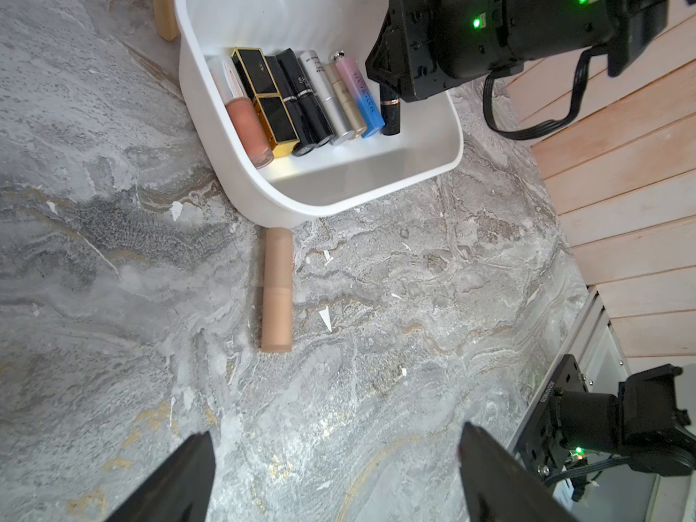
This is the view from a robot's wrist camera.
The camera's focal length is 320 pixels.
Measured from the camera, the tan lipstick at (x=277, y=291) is 8.3 in away.
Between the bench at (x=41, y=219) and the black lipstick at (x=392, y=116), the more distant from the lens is the black lipstick.
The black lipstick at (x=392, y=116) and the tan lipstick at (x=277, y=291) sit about 8.0 in from each other.
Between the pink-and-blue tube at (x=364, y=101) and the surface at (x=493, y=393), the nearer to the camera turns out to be the pink-and-blue tube at (x=364, y=101).
